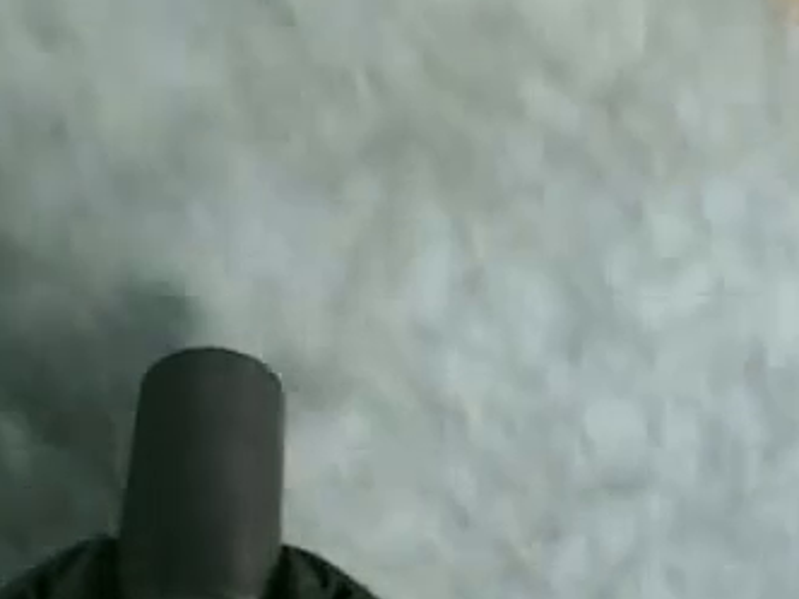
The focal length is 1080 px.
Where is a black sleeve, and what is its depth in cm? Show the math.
Position in the image: (200, 491)
Endpoints: (122, 510), (281, 517)
Size in pixels = sqrt((281 - 122)**2 + (517 - 510)**2) = 159 px
True size ~ 1.8 cm
Depth = focal length * true size / size in pixels = 1080 * 1.8 / 159 = 12.2 cm
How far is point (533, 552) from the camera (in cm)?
17.3
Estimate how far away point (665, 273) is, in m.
0.192
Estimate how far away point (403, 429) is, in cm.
17.1
